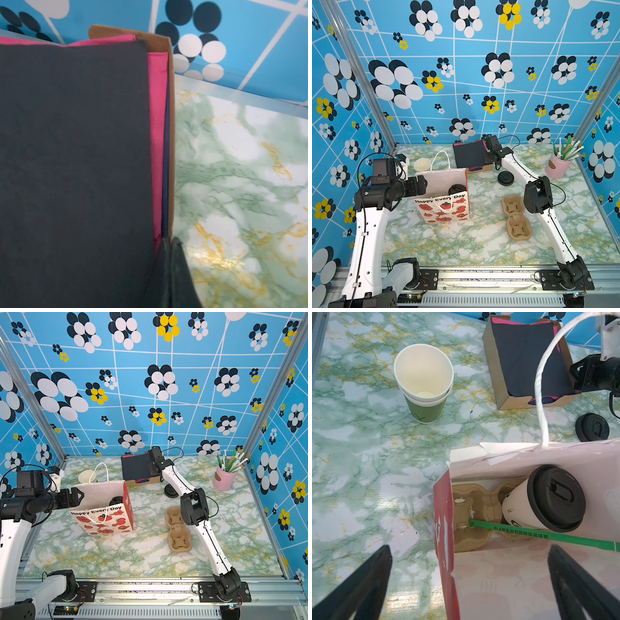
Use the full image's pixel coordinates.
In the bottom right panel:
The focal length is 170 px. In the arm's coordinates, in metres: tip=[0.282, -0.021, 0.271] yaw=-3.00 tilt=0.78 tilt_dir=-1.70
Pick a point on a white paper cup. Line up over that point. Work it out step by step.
White paper cup: at (518, 510)
Where the gripper would land: (432, 522)
Gap right in the picture ≈ 0.124 m
Gap up in the picture ≈ 0.020 m
Picture right, in the arm's axes = (cos(yaw), sin(yaw)) = (cos(-3.00), sin(-3.00)) = (-0.990, -0.141)
Picture up, in the arm's axes = (-sin(yaw), cos(yaw)) = (0.141, -0.990)
Move = gap right × picture right + gap up × picture up = 0.124 × (-0.990, -0.141) + 0.020 × (0.141, -0.990) = (-0.120, -0.037) m
Target = tip + move = (0.282, -0.021) + (-0.120, -0.037) = (0.162, -0.058) m
Length of the move = √((-0.120)² + (-0.037)²) = 0.126 m
Already lined up (within 0.02 m)? 0.126 ≥ 0.02, so no
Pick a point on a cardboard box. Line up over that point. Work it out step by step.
Cardboard box: at (502, 392)
Where the gripper would land: (432, 522)
Gap right in the picture ≈ 0.144 m
Gap up in the picture ≈ 0.265 m
Picture right, in the arm's axes = (cos(yaw), sin(yaw)) = (cos(-3.00), sin(-3.00)) = (-0.990, -0.141)
Picture up, in the arm's axes = (-sin(yaw), cos(yaw)) = (0.141, -0.990)
Move = gap right × picture right + gap up × picture up = 0.144 × (-0.990, -0.141) + 0.265 × (0.141, -0.990) = (-0.105, -0.283) m
Target = tip + move = (0.282, -0.021) + (-0.105, -0.283) = (0.177, -0.304) m
Length of the move = √((-0.105)² + (-0.283)²) = 0.302 m
Already lined up (within 0.02 m)? 0.302 ≥ 0.02, so no
